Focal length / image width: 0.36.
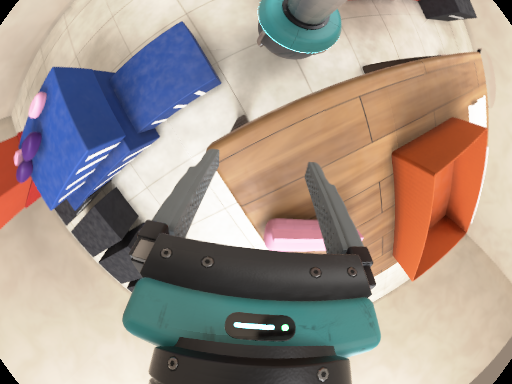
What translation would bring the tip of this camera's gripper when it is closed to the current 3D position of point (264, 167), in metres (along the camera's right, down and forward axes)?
(0.007, -0.013, 0.131)

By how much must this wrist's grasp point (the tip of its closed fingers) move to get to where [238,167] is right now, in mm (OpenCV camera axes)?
(-35, -13, 128)

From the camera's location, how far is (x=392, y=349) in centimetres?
145.3

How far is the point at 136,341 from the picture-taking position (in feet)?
4.482

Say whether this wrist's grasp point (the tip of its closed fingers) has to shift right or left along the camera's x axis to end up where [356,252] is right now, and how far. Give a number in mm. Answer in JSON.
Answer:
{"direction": "right", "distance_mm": 42}

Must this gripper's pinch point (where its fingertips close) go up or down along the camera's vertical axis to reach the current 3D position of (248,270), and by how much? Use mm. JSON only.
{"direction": "down", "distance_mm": 52}

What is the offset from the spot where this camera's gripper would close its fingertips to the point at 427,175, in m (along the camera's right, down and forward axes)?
(0.274, -0.001, 0.041)

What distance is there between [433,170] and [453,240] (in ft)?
1.343

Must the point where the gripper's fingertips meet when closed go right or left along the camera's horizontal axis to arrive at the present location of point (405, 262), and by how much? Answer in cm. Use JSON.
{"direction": "right", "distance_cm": 40.7}

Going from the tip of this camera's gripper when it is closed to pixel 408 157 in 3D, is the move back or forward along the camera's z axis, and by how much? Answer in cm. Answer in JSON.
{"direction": "forward", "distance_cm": 8.6}

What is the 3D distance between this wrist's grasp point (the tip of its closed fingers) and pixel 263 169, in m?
0.133

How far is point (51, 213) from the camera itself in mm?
1112

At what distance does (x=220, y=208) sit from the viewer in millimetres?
1263

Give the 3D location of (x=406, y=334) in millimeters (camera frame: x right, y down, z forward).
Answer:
(2290, 2169, 1501)

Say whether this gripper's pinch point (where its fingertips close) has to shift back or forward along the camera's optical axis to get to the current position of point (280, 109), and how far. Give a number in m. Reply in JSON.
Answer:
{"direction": "forward", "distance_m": 0.097}

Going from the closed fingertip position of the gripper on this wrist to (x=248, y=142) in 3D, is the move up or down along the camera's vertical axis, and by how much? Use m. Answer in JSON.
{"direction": "up", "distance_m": 0.050}

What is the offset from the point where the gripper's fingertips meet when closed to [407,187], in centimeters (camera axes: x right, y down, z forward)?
(29.4, 1.7, 11.3)

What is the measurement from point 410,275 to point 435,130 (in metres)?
0.381

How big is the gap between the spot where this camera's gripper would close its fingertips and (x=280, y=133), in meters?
0.129

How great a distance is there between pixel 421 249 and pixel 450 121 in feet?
1.063
